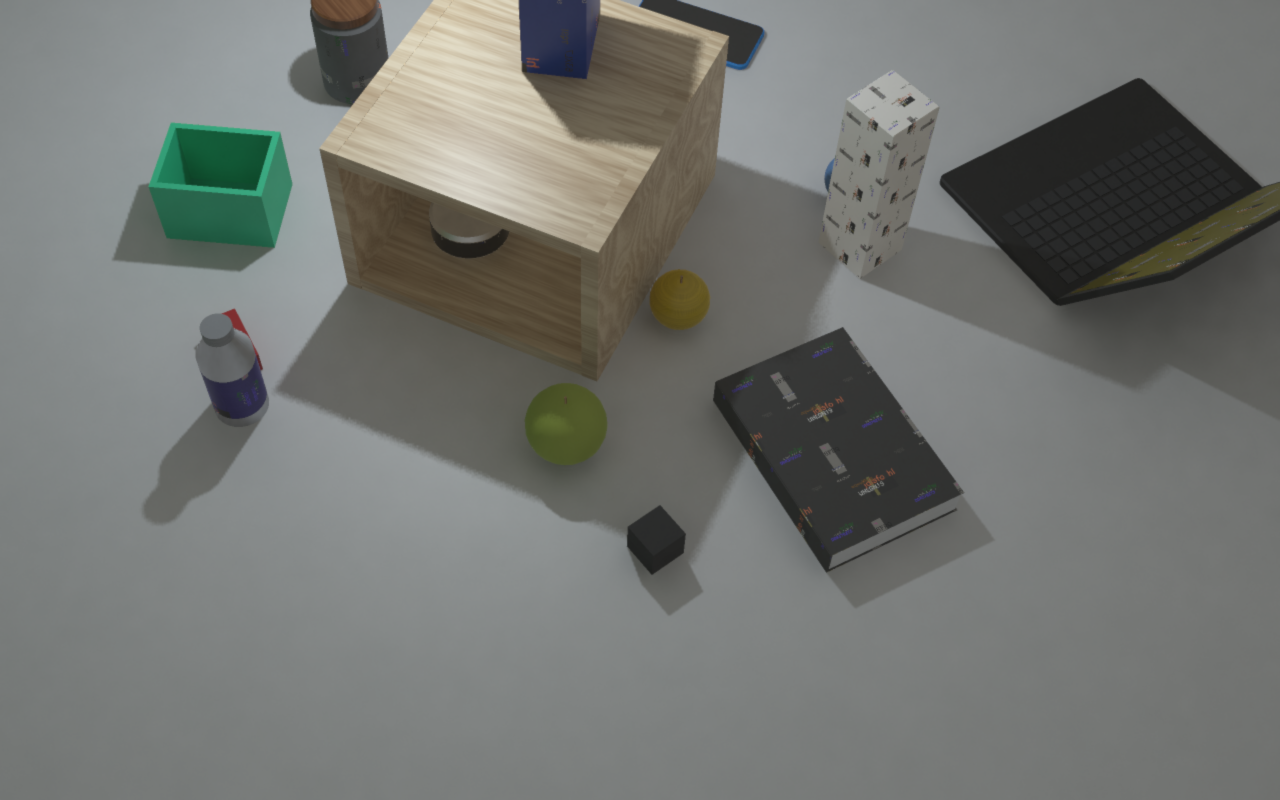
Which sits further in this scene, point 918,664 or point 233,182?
point 233,182

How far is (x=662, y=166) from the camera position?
5.011 ft

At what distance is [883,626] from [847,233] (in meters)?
0.437

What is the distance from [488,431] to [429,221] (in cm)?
26.9

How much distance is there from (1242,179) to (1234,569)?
1.651 ft

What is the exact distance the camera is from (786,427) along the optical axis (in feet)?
5.033

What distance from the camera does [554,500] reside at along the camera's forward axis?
1.521 meters

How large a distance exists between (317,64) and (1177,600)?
1.129 meters

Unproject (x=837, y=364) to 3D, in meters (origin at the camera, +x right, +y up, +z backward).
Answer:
(0.201, 0.036, -1.578)

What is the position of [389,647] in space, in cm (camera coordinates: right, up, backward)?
(-23.1, -22.8, -143.0)

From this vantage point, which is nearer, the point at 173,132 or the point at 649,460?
the point at 649,460

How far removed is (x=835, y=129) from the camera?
180.5 centimetres

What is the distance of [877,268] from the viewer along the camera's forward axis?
169.3 cm

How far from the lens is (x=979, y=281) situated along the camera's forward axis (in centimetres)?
168.7

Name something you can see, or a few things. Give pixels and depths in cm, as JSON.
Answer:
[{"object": "block", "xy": [656, 539], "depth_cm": 145.6}, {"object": "box", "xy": [877, 172], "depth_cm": 155.1}]

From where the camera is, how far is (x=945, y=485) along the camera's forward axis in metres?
1.502

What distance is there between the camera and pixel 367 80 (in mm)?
1773
